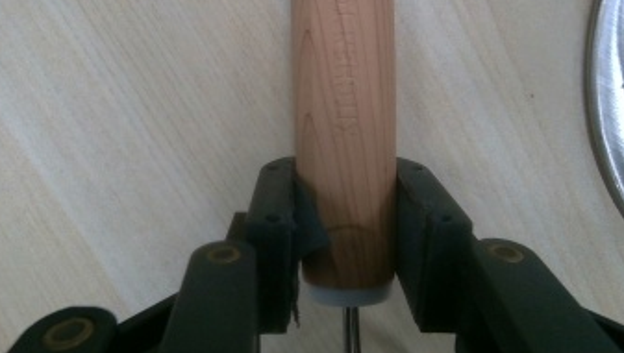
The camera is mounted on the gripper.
Of pixel <137, 207> and pixel <524, 285>, the camera is farther from pixel <137, 207>.
distance from pixel <595, 248> to pixel <524, 285> is roughly 7 cm
In camera coordinates, pixel <476, 141> has a depth of 11 cm.
The distance between the camera and pixel <534, 82> comes out to 11 cm.
The distance from the camera to pixel <95, 128> is 11 cm.
The distance from the camera to pixel <595, 248> is 11 cm.
The actual distance between pixel <473, 69> and pixel <137, 207> is close to 10 cm.
The estimated depth of pixel <473, 69> from the camera is 10 cm.
